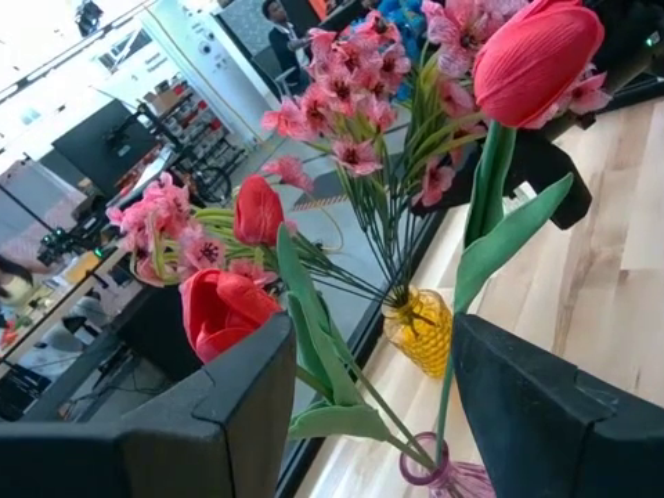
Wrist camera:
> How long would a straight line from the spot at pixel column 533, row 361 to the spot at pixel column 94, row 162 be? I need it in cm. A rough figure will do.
About 317 centimetres.
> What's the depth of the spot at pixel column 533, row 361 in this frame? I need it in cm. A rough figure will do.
Approximately 8 centimetres.
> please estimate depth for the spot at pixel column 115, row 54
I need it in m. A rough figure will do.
4.90 metres from the camera.
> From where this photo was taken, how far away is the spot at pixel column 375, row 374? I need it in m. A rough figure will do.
That's 0.55 metres.
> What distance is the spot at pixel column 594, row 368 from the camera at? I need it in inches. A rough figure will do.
I'd say 15 inches.
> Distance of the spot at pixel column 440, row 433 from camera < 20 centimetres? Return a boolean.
False
